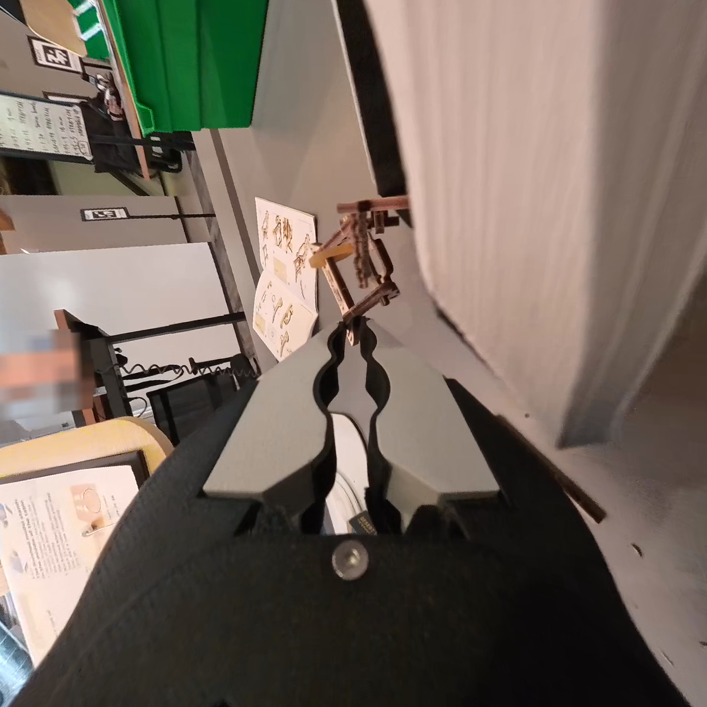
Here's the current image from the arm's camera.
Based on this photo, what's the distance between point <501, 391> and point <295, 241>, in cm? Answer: 23.4
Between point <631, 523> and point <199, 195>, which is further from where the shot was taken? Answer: point <199, 195>
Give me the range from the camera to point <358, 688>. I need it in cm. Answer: 3.7
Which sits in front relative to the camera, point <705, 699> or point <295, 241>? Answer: point <705, 699>
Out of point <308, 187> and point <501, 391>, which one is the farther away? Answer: point <308, 187>
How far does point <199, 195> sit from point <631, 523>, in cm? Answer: 561.5
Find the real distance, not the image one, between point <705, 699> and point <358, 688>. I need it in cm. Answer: 15.6
